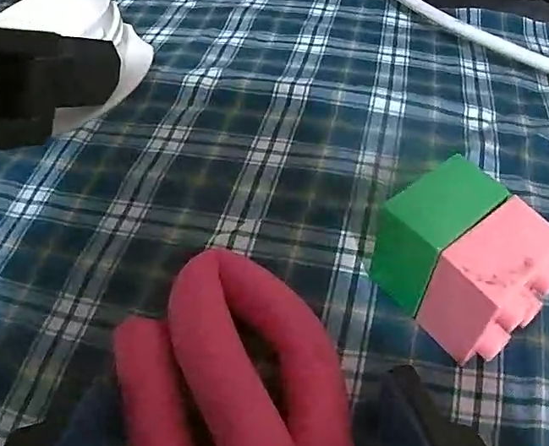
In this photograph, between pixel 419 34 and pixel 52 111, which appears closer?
pixel 52 111

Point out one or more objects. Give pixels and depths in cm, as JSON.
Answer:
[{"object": "green-and-pink block", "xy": [469, 255], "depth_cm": 11.5}, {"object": "folded red foam tube", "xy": [237, 432], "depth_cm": 9.7}]

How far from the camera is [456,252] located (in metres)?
0.116

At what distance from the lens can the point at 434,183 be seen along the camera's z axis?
0.427ft

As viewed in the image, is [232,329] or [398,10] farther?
[398,10]

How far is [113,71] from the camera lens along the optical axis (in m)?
0.131

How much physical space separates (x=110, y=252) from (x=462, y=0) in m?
0.230

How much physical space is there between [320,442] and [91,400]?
48mm

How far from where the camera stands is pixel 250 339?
0.434ft

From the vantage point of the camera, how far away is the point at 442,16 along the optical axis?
23.0 cm

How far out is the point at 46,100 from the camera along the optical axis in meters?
0.075

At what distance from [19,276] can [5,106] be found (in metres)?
0.097

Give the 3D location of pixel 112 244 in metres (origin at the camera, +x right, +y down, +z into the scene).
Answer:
(-0.051, 0.007, 0.159)

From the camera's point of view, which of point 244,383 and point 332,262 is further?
point 332,262

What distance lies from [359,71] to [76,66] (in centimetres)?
13.7

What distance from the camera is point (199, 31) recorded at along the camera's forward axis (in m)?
0.247

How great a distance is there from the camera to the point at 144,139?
19.1 cm

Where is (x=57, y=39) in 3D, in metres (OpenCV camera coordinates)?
(-0.034, -0.029, 0.073)
